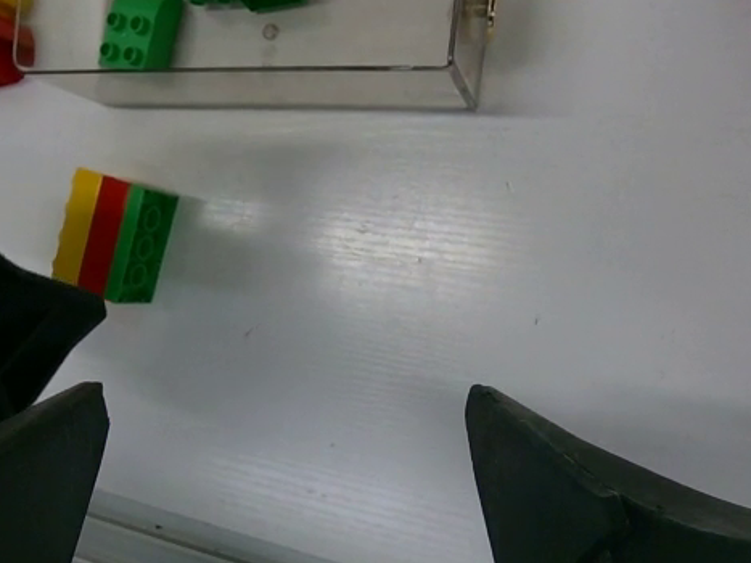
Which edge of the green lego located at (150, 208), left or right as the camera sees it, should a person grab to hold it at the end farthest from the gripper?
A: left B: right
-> A: left
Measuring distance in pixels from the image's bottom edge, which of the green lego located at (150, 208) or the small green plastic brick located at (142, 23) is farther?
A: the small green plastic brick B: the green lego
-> A: the small green plastic brick
